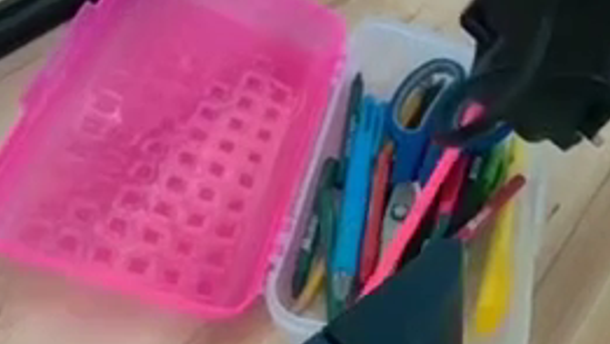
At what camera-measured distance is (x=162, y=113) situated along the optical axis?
46.4 cm

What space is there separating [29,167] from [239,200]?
10.4cm

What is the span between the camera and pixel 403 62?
1.631 ft

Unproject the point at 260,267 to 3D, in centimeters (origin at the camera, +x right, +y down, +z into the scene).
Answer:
(-2.0, 4.9, 40.8)

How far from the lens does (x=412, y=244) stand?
42.0 cm

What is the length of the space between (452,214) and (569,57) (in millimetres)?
175

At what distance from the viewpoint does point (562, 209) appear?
46.1cm

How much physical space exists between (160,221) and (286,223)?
7.2cm

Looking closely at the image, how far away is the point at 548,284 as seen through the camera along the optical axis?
0.43 meters

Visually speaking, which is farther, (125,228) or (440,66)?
(440,66)

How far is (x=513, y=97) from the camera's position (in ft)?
1.01

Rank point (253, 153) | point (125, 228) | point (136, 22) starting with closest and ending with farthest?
point (125, 228), point (253, 153), point (136, 22)

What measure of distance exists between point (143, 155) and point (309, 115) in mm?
95

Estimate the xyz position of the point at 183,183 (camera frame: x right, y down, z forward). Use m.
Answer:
(-0.063, 0.006, 0.441)

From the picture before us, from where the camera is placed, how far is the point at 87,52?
0.46 metres

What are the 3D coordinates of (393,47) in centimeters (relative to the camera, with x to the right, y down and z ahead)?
(5.9, -8.1, 49.4)

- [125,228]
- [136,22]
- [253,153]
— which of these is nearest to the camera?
[125,228]

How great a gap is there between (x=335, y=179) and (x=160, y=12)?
0.537ft

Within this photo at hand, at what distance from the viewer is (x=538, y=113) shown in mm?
308

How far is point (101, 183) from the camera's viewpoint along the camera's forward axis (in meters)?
0.43

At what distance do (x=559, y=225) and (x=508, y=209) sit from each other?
4.1cm
